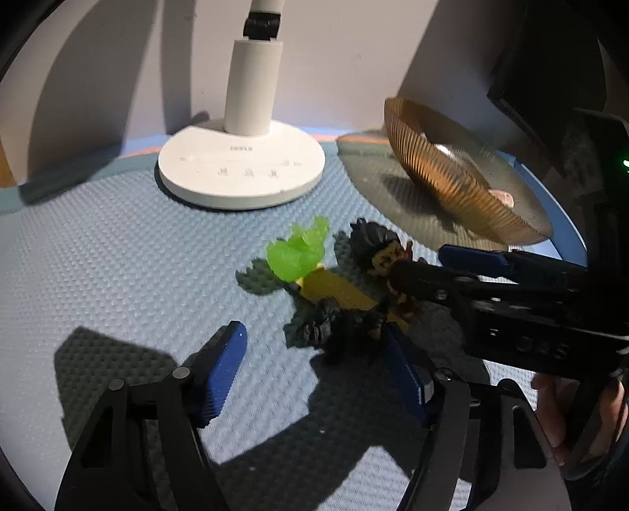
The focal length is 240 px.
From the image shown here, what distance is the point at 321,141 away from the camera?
0.862ft

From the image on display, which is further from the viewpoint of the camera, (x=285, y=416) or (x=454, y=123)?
(x=454, y=123)

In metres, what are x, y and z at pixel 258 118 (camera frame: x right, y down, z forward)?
(-0.052, -0.138, 0.199)

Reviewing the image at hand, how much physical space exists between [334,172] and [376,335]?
0.551 ft

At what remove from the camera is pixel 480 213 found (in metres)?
0.168

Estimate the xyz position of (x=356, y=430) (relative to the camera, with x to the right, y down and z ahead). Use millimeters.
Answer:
(23, 86, 100)

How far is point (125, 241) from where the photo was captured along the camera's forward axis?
12.9 cm

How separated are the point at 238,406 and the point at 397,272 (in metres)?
0.108

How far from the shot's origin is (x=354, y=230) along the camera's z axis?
0.520 ft

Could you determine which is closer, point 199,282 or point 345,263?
point 199,282

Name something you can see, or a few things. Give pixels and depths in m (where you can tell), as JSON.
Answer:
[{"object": "blue textured mat", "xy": [98, 256]}, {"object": "ribbed amber bowl", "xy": [464, 184], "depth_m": 0.158}, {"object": "green-topped toy", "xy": [298, 251], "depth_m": 0.119}, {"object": "dark-haired figurine", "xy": [377, 247], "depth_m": 0.147}]

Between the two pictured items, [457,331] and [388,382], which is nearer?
[388,382]

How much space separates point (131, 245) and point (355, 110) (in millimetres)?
330

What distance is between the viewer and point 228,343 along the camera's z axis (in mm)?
92

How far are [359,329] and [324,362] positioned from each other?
0.029m

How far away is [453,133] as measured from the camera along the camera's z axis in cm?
31.6

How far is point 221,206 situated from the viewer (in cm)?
15.8

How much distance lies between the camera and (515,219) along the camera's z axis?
0.146 metres
